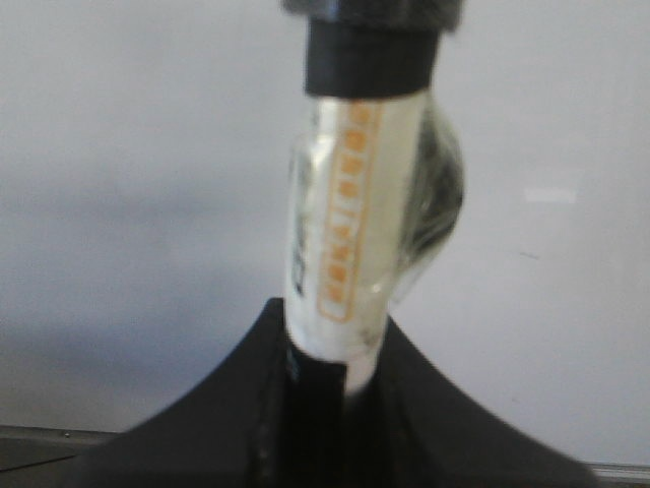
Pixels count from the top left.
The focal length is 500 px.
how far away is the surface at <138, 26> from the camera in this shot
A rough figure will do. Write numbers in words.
Fifteen centimetres
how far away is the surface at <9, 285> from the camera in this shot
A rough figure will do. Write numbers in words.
Twenty-two centimetres
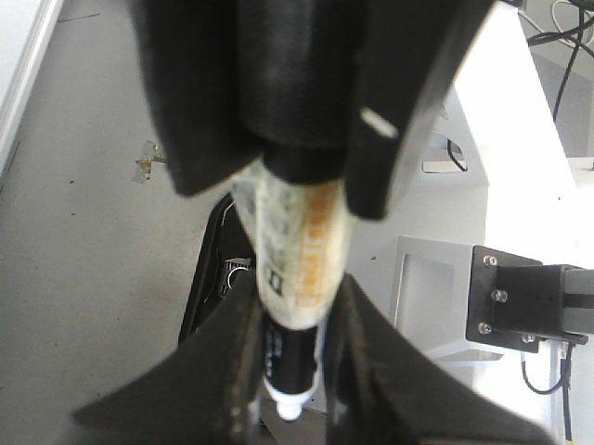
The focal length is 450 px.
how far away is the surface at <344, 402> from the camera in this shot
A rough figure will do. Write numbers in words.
Eight centimetres
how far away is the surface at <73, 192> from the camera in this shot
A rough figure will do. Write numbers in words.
Ninety-nine centimetres
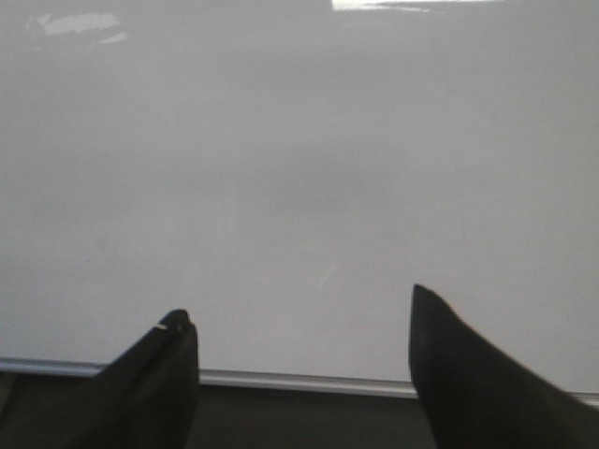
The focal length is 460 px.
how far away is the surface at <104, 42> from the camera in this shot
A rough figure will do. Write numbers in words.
Thirty-six centimetres
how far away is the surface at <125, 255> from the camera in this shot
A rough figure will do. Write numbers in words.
Forty-two centimetres
